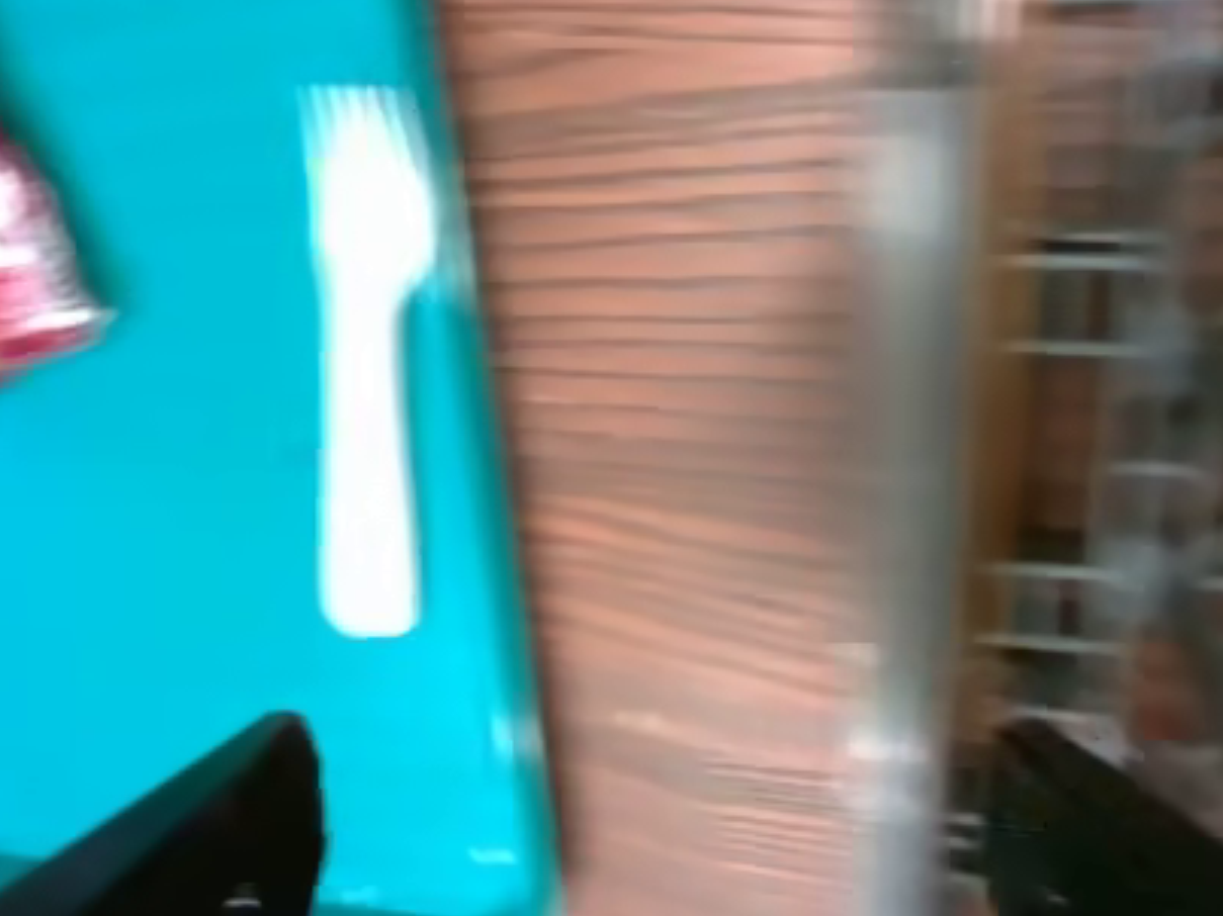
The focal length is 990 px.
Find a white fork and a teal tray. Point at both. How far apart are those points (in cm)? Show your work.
White fork: at (371, 195), depth ≈ 26.0 cm
Teal tray: at (56, 614), depth ≈ 34.8 cm
Gap across the image ≈ 18.9 cm
Depth gap = 34.8 - 26.0 = 8.8 cm
Straight-line distance = √(gap across the image² + depth gap²) = √(18.9² + 8.8²) = 20.8 cm
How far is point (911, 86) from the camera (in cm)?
12.7
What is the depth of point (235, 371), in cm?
29.4
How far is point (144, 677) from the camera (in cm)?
34.5
